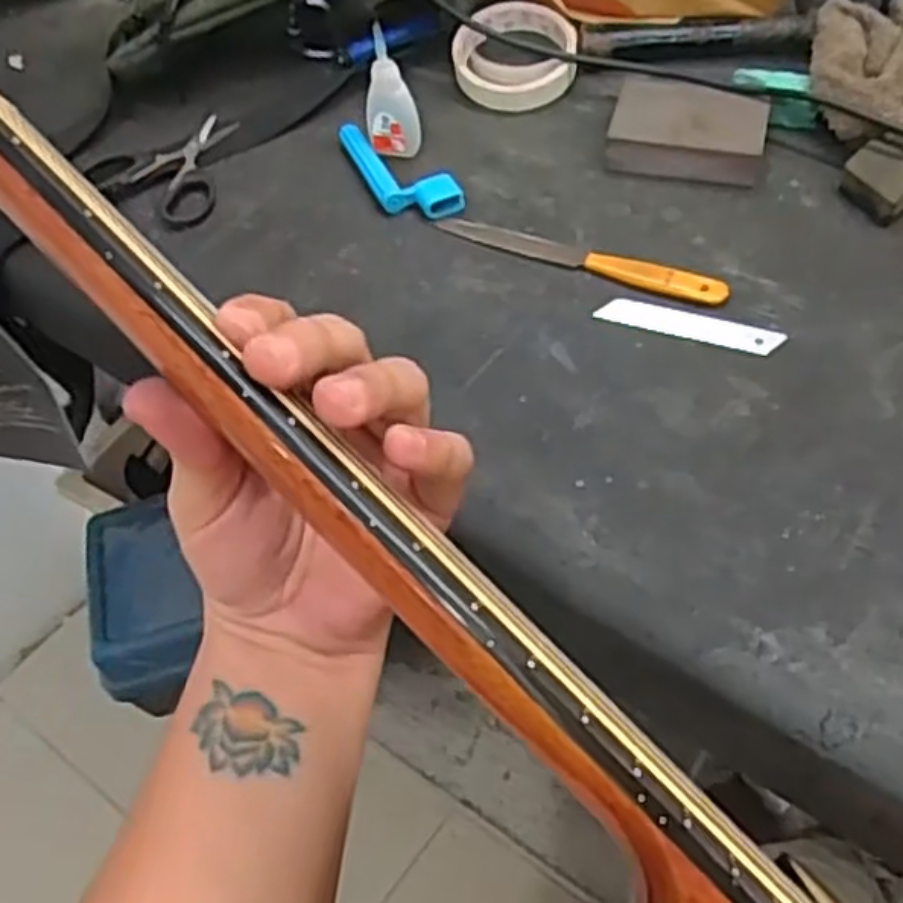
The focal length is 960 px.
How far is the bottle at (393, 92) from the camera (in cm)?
61.5
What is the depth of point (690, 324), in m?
0.536
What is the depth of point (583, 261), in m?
0.565
